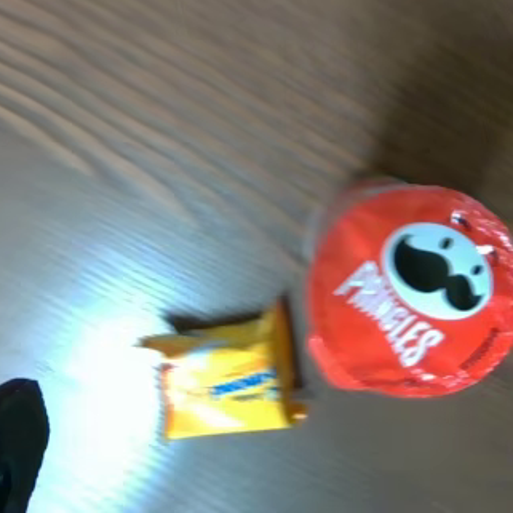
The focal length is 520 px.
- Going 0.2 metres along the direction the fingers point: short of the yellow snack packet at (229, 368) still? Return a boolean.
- false
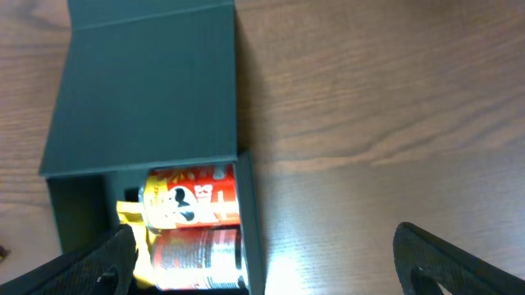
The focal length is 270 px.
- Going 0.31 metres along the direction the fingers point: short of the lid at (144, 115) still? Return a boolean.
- false
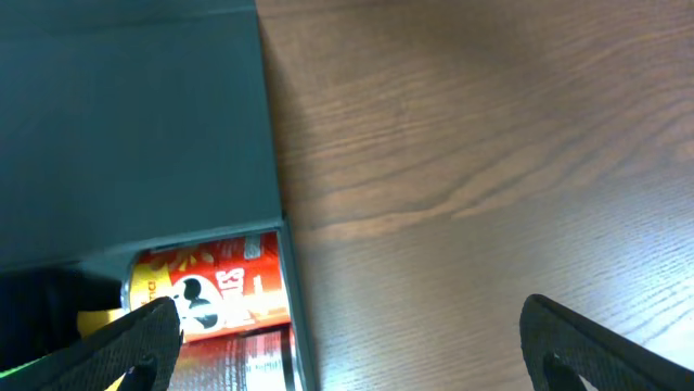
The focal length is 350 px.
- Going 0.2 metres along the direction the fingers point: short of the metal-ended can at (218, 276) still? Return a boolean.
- false
